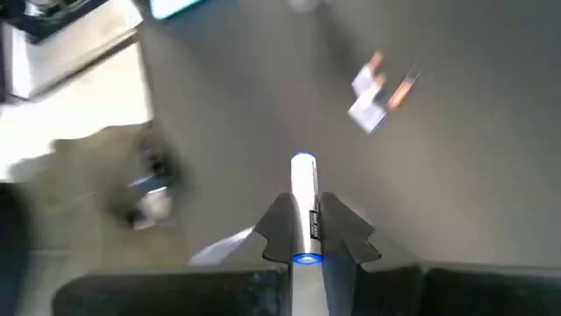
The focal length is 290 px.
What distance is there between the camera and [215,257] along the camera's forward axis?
0.392 metres

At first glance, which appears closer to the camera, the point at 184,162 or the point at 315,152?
the point at 315,152

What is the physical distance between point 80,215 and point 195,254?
22.5cm

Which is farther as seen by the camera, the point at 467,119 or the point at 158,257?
the point at 158,257

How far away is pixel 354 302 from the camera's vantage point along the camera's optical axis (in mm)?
67

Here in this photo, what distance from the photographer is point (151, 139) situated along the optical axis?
0.471 metres

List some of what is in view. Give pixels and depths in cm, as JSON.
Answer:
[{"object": "silvery battery", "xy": [305, 190], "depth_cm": 10.3}]

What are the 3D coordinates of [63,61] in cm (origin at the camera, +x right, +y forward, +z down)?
(-46.6, 60.2, -20.3)

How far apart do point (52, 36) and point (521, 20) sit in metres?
0.869

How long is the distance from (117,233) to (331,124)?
1.226ft

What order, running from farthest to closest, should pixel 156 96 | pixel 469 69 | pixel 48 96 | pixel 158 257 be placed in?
pixel 48 96 > pixel 156 96 > pixel 158 257 > pixel 469 69

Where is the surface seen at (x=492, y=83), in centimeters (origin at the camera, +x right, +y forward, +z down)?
(24.9, 32.8, -8.5)

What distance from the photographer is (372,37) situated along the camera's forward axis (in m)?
0.386

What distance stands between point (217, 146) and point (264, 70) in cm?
13.5

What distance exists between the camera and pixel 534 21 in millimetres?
328

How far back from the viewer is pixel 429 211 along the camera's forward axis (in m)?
0.321

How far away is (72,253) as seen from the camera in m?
0.454

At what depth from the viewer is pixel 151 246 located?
42.7cm
